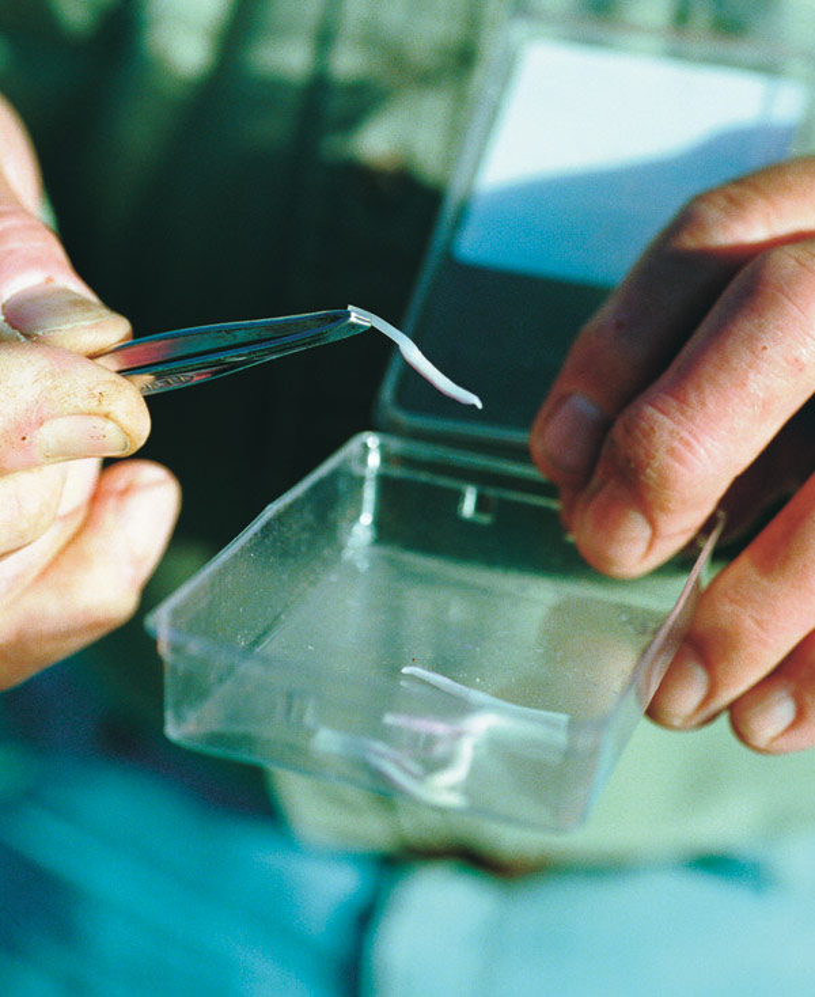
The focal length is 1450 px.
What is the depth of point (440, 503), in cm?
23.4
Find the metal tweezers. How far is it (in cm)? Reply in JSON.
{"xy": [224, 347], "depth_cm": 19.3}
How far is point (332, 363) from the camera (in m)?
0.291
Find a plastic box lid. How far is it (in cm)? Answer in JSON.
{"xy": [572, 203], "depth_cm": 27.2}
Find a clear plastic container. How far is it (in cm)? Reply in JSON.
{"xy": [454, 501], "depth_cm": 23.3}
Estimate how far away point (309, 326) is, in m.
0.191
